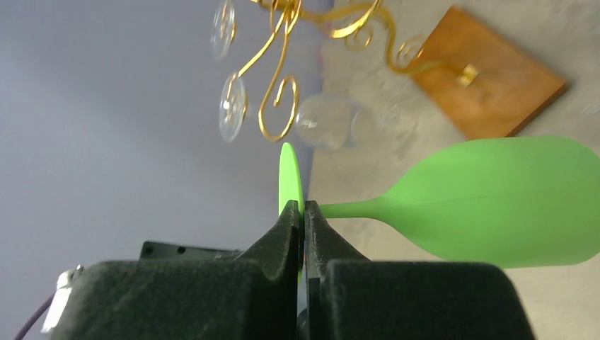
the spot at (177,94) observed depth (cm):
62.9
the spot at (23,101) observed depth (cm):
50.7
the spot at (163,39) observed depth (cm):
60.1
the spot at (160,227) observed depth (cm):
64.8
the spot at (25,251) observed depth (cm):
53.6
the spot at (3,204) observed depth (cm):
51.2
